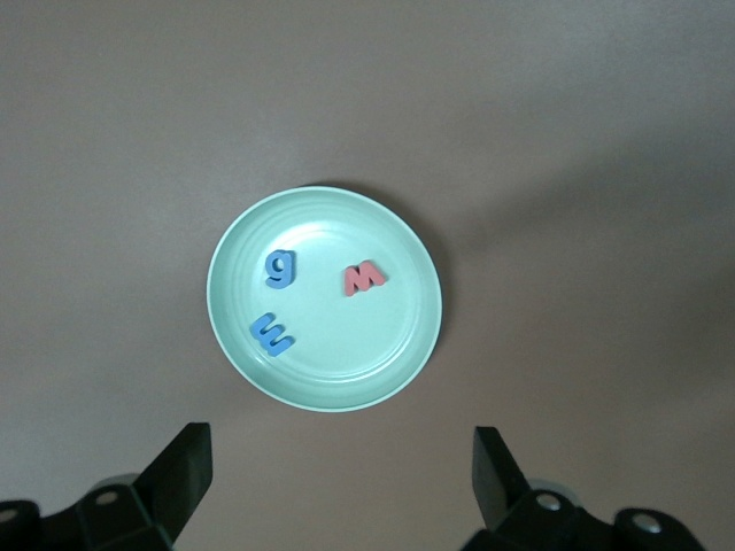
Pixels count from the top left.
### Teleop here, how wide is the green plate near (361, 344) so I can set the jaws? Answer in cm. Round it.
approximately 20cm

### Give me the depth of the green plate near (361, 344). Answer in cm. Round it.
approximately 40cm

